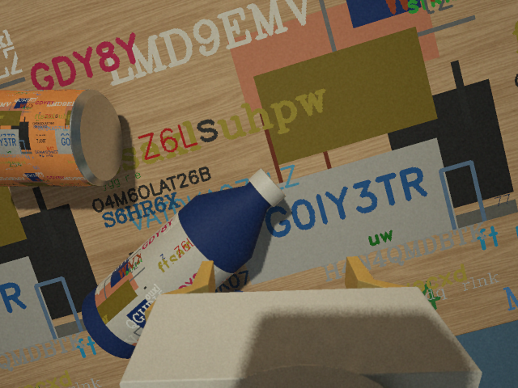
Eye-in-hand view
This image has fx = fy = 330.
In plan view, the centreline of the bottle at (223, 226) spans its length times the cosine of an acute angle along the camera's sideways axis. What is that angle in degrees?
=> 42
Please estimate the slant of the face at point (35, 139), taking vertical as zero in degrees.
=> 85
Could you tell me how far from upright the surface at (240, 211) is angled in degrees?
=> 59
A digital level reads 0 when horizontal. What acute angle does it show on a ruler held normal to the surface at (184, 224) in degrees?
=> 49
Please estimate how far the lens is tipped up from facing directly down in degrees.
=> 6
